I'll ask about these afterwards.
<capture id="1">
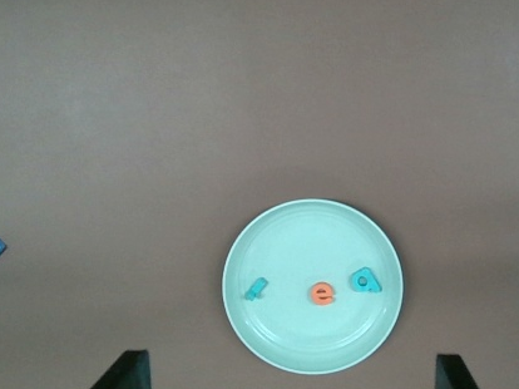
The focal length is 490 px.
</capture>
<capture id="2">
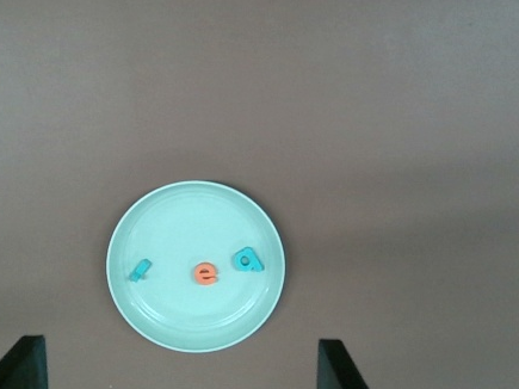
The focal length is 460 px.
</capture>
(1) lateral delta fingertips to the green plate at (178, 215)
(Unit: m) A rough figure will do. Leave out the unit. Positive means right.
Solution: -0.03
